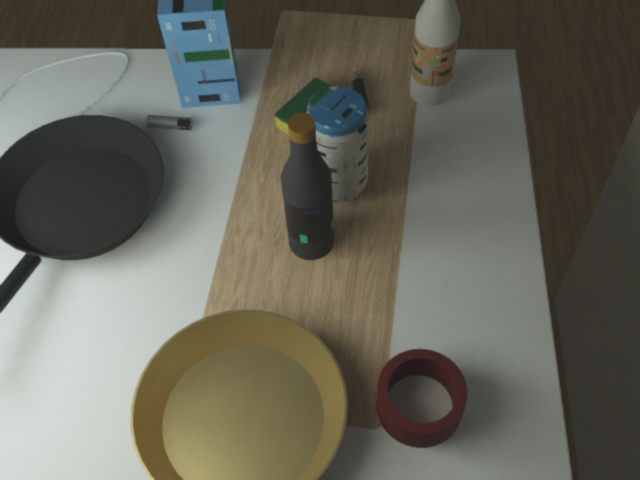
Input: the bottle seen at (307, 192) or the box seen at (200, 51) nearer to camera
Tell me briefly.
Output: The bottle, by the look of it.
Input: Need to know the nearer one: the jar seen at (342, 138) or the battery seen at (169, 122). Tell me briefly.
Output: The jar sits closer.
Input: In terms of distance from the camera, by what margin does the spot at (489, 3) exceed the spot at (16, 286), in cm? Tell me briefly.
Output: by 151.5 centimeters
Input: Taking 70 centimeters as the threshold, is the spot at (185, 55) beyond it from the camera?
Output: yes
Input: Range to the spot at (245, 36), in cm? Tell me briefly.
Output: Looks like 243.1 centimeters.
